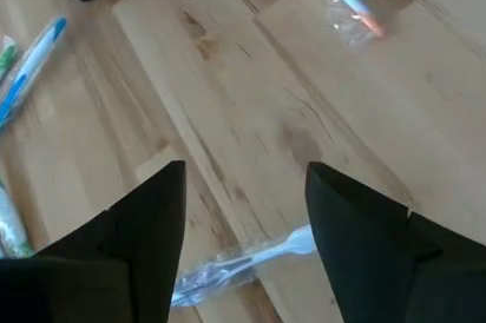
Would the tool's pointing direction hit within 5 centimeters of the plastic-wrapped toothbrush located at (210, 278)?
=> No
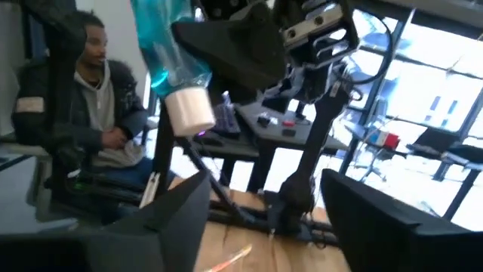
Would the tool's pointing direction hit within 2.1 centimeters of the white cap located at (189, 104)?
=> No
